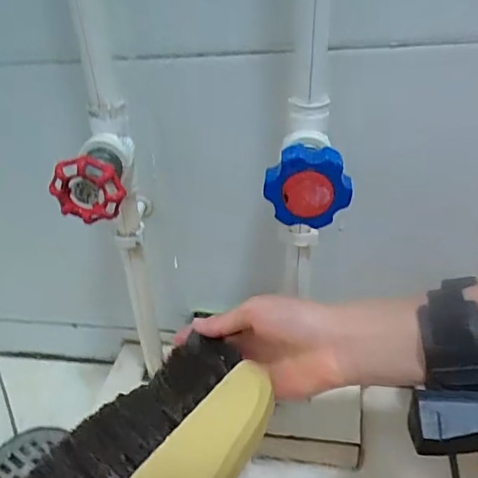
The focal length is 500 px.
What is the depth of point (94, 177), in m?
0.331
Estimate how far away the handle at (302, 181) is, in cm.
30.9
